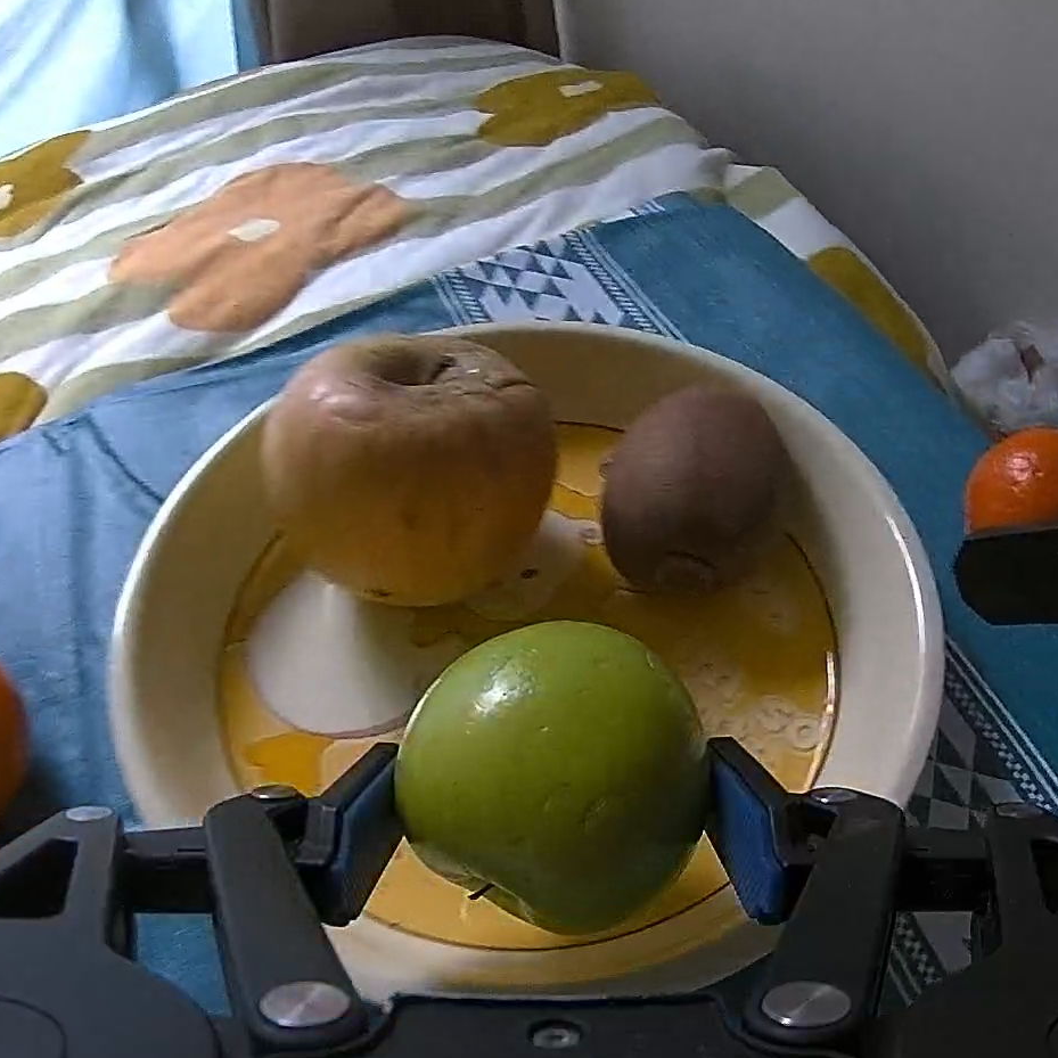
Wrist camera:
### Which way should the wrist camera pan, left or right, to bring the blue cloth at (10,551) to the middle of the image?
left

### Which way, left or right, is the correct direction to pan the camera to centre the blue cloth at (10,551)?
left

